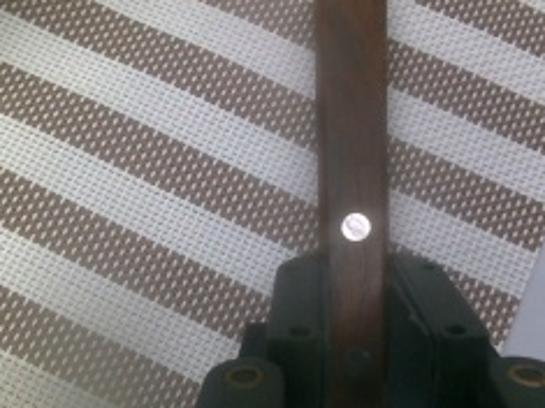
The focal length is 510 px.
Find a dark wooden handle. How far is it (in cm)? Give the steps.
Location: (349, 98)
Endpoints: (320, 203), (388, 202)
Apparent span = √((388 - 320)² + (203 - 202)²) = 68 px
Physical span ≈ 1.2 cm
Distance = focal length · physical span / apparent span = 510 · 1.2 / 68 = 9.0 cm
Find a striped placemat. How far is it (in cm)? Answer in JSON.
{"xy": [70, 181], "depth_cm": 11.1}
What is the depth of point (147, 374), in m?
0.11
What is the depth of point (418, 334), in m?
0.07
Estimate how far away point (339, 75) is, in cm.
8.7
